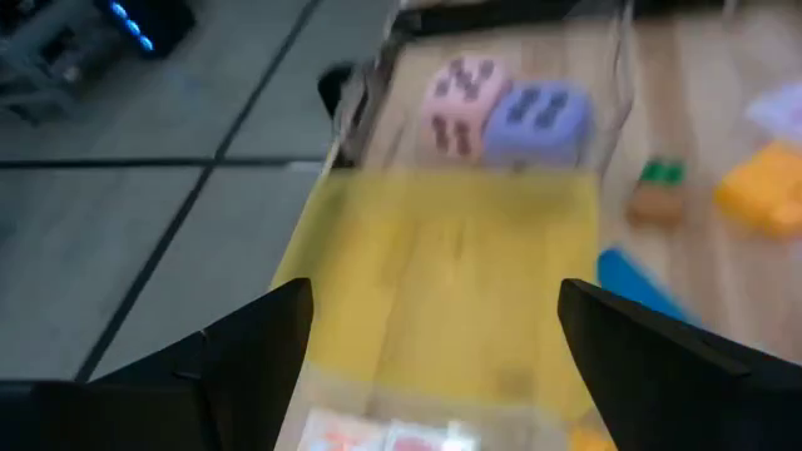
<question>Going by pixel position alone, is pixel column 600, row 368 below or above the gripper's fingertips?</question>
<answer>In the photo, pixel column 600, row 368 is below the gripper's fingertips.</answer>
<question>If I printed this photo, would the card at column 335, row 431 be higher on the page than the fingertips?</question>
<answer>No.</answer>
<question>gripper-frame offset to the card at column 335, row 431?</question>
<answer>Travel 2.5 inches to the left, 7.6 inches down and 5.5 inches forward.</answer>
